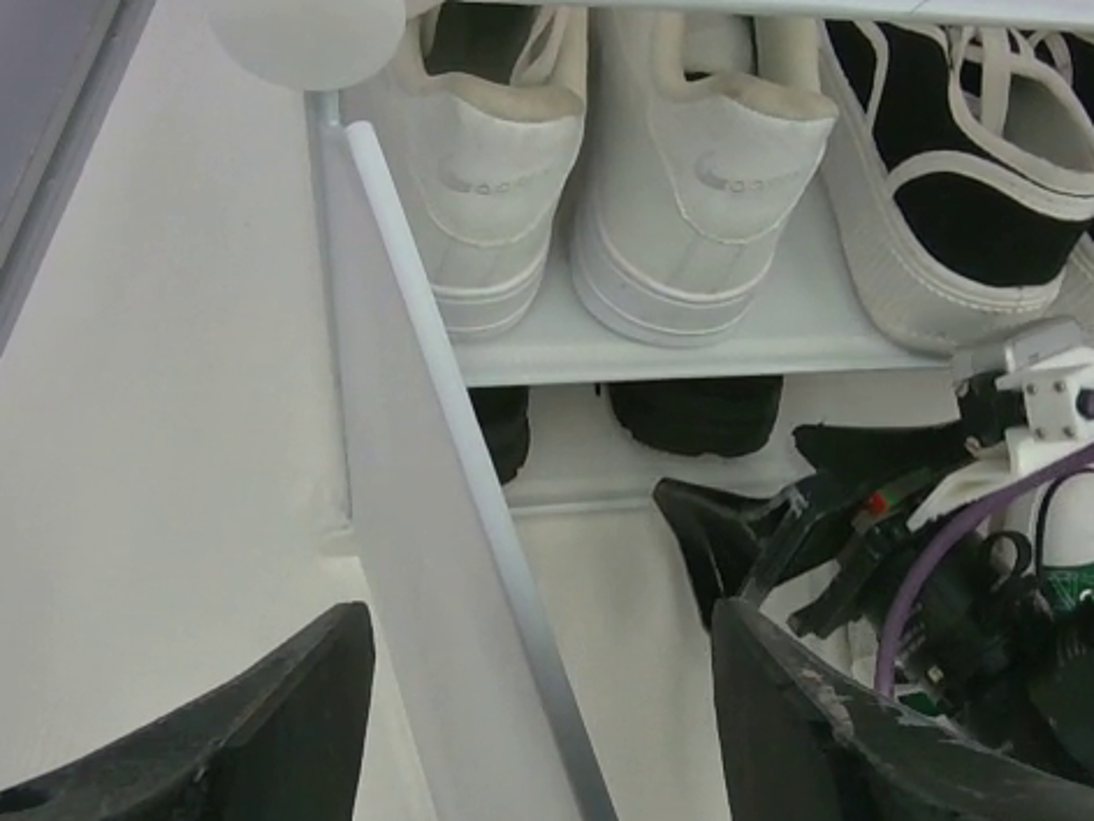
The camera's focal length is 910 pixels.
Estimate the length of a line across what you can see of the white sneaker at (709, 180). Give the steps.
Real size ≈ 7.1 cm
Opposite edges: (590, 168), (802, 190)
Apparent size = √((802 - 590)² + (190 - 168)²) = 213 px
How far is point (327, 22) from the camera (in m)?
0.148
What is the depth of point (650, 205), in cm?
28.9
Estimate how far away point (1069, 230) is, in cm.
32.1
